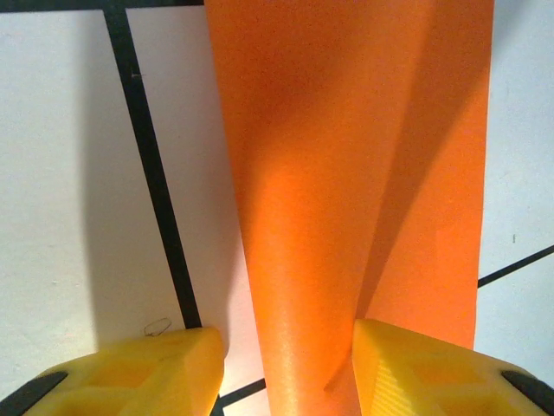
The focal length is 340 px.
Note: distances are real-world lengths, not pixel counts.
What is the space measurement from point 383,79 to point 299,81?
0.97 inches

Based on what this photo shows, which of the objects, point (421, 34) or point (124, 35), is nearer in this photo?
point (124, 35)

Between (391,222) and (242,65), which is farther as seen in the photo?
(391,222)

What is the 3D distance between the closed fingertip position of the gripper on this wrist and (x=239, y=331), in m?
0.011

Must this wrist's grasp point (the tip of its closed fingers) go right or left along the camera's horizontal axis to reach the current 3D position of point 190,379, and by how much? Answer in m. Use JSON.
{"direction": "left", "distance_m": 0.020}

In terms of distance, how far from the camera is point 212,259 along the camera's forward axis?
0.273 feet

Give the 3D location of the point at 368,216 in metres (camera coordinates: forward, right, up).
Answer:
(0.095, 0.026, -0.002)

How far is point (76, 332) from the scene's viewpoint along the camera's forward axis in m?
0.075

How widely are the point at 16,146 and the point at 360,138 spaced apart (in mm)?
74

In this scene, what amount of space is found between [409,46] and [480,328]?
116mm

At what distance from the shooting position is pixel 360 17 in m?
0.079

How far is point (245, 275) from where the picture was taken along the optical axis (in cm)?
8.8

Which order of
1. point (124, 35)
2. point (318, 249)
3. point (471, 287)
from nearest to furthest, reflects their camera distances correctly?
1. point (124, 35)
2. point (318, 249)
3. point (471, 287)

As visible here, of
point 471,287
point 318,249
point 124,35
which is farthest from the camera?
point 471,287

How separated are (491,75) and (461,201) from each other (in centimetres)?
4.0

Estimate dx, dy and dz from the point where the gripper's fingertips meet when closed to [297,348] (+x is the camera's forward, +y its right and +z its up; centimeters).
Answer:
(0.1, 0.5, -0.4)

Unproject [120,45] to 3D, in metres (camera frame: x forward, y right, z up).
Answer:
(0.064, -0.029, 0.031)

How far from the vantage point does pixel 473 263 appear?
125mm

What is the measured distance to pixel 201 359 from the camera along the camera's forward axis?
0.261ft

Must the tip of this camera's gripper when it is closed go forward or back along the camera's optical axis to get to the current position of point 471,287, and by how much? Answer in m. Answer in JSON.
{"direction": "forward", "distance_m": 0.034}

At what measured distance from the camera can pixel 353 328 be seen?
9.5 centimetres

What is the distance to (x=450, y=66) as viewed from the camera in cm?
9.6

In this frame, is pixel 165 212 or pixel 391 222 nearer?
pixel 165 212

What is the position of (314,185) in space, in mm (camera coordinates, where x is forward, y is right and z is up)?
(84, 10, 6)

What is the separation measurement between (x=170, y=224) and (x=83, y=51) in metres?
0.037

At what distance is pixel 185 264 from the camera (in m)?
0.081
